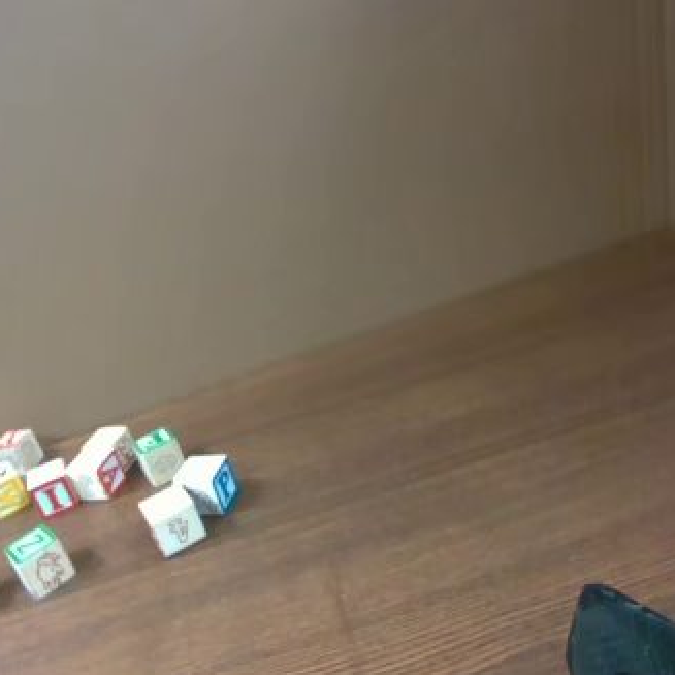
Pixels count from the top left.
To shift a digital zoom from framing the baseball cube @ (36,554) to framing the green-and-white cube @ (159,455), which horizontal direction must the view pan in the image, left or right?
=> right
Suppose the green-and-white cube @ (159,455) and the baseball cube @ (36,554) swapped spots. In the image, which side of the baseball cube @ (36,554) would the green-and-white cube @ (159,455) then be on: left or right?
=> left
